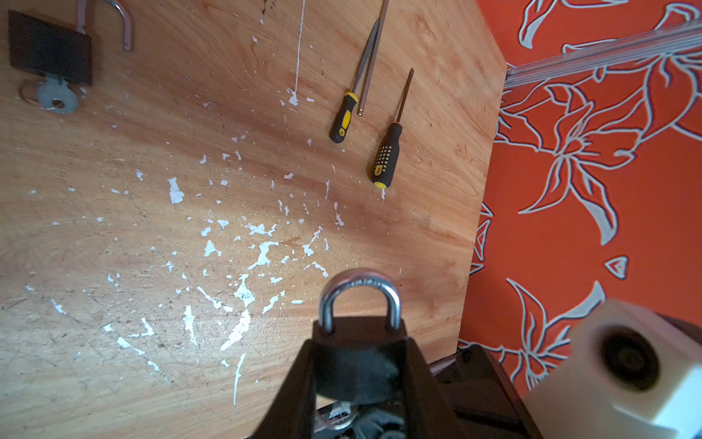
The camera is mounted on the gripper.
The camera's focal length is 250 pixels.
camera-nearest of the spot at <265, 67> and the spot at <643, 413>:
the spot at <643, 413>
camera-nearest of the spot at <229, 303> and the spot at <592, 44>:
the spot at <229, 303>
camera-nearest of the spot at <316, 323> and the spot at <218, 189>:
the spot at <316, 323>
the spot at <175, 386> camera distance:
21.9 cm
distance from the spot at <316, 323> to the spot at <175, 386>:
22.7 cm
